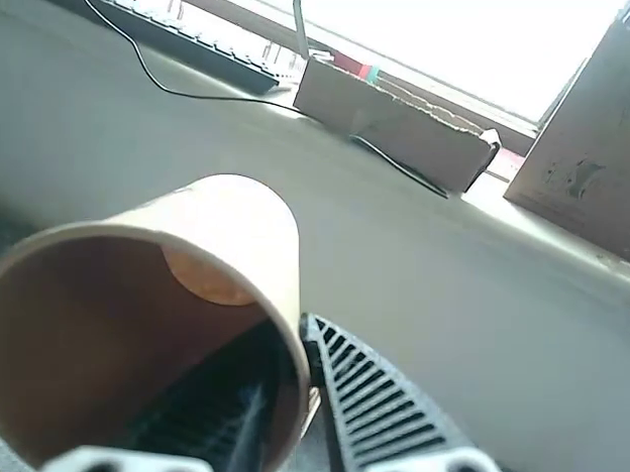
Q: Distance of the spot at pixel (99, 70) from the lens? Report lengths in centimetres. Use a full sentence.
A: Looking through the camera, the spot at pixel (99, 70) is about 49.2 centimetres away.
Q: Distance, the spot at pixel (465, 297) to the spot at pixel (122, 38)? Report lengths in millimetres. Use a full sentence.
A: The direct distance between the spot at pixel (465, 297) and the spot at pixel (122, 38) works out to 421 millimetres.
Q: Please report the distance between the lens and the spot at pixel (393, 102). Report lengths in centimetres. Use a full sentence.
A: The spot at pixel (393, 102) appears at a camera distance of 38.9 centimetres.
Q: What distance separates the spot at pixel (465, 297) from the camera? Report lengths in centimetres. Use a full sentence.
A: Seen from the camera, the spot at pixel (465, 297) lies at a depth of 45.8 centimetres.
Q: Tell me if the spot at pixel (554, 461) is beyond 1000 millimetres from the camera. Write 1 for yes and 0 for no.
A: 0
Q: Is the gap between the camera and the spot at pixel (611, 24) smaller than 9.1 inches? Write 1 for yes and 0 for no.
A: 0
